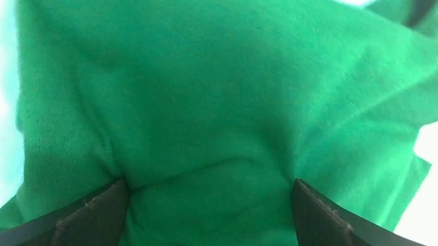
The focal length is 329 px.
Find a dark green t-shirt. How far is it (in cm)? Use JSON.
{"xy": [230, 70], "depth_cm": 13.1}
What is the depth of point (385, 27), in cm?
14.0
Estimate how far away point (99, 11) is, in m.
0.122
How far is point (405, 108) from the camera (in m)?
0.151
